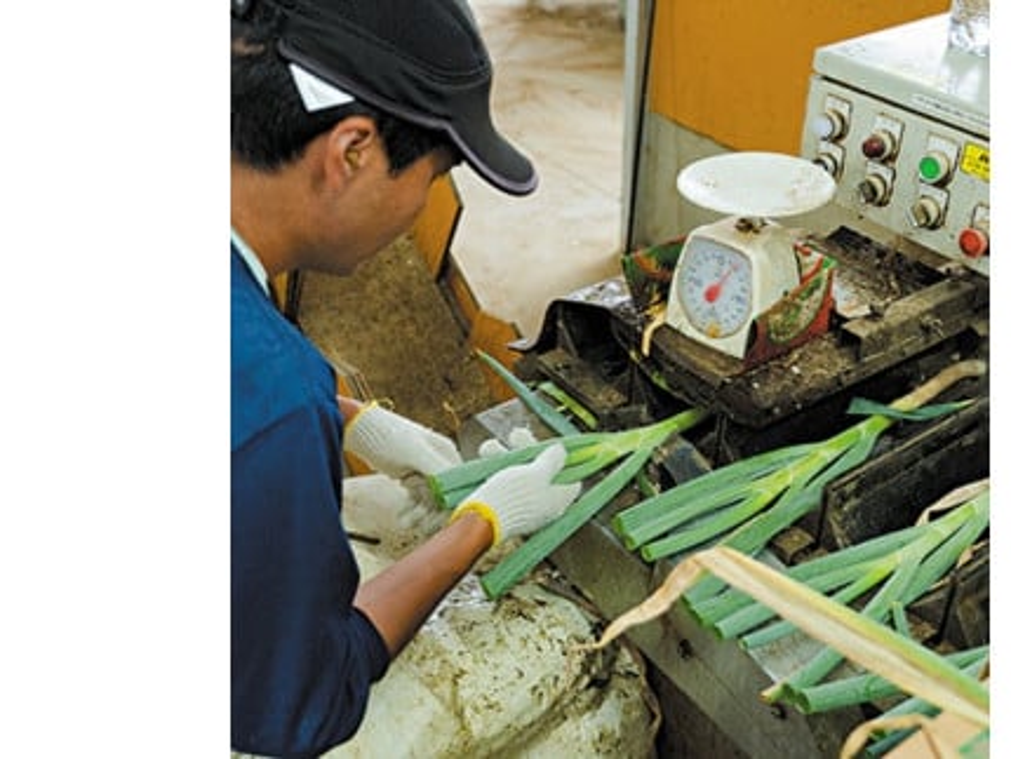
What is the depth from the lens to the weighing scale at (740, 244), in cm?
151.1
